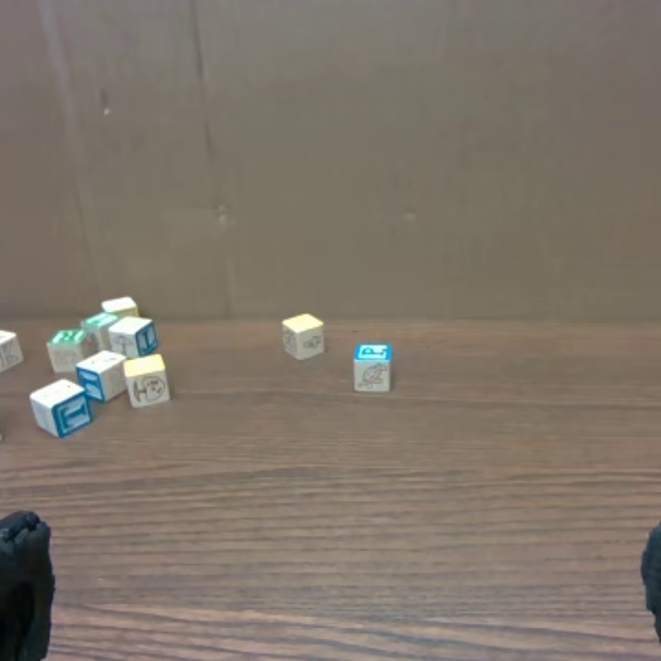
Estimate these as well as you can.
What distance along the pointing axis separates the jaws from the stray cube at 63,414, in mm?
about 304 millimetres
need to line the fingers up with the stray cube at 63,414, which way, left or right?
left
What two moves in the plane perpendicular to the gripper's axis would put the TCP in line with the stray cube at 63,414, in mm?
left 226 millimetres, then down 172 millimetres
